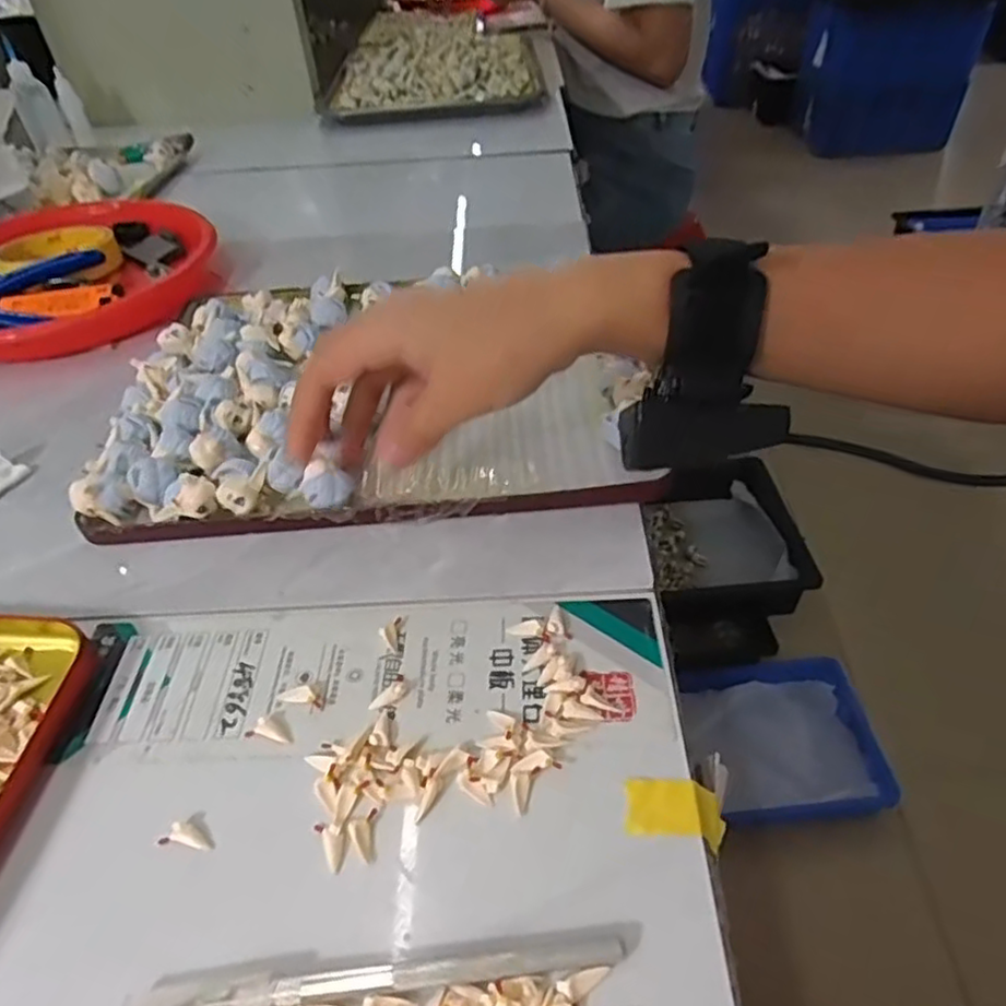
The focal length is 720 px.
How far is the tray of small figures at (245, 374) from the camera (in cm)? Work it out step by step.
Opposite edges: (75, 523), (664, 474)
Actual span ≈ 34.9 cm
Apparent span = √((664 − 75)² + (523 − 474)²) = 591 px
Distance from the camera = focal length × actual span ÷ apparent span = 720 × 34.9 ÷ 591 = 42.5 cm
